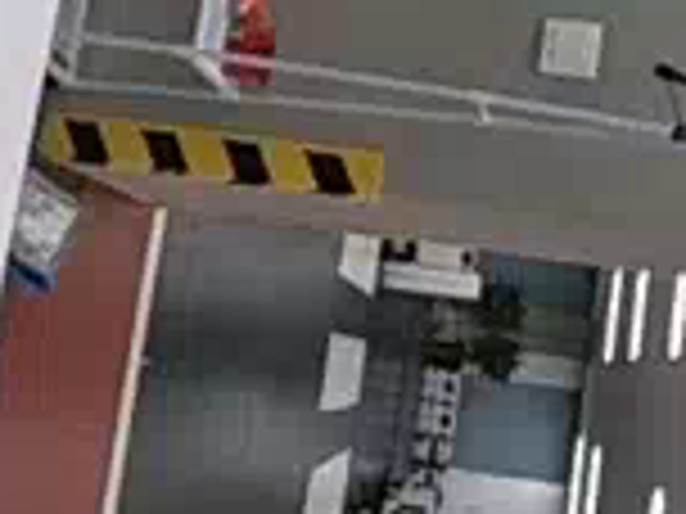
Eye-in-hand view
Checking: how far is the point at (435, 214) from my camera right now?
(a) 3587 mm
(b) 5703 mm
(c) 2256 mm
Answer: c
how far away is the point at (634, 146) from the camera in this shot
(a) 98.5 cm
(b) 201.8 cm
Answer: b
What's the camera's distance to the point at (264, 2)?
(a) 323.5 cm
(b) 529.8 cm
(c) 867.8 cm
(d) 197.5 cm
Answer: d
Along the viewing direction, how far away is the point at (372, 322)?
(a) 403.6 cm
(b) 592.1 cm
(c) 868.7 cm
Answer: c
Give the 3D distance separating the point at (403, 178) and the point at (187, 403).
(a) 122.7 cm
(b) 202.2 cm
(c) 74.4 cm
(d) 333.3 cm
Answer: b
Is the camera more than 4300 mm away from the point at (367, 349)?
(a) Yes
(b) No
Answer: a
